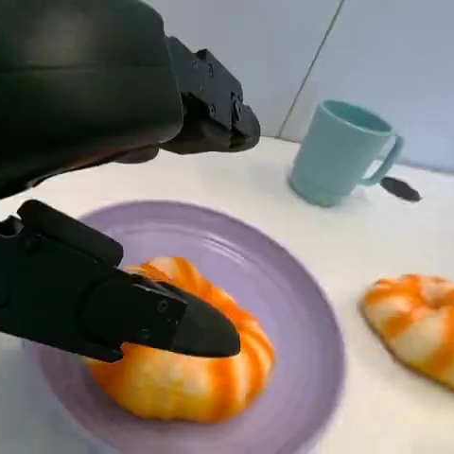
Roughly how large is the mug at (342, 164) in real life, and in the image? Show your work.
Physical size ≈ 11.4 cm
Edges: (325, 207), (366, 110)
Apparent size = √((366 - 325)² + (207 - 110)²) = 105 px
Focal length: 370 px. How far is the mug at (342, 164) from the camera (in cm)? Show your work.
Depth = focal length × physical size / apparent size = 370 × 11.4 / 105 = 40.2 cm
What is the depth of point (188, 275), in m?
0.237
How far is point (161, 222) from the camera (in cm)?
30.8
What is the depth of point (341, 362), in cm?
22.6
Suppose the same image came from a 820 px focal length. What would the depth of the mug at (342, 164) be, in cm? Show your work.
Depth = focal length × physical size / apparent size = 820 × 11.4 / 105 = 89.0 cm
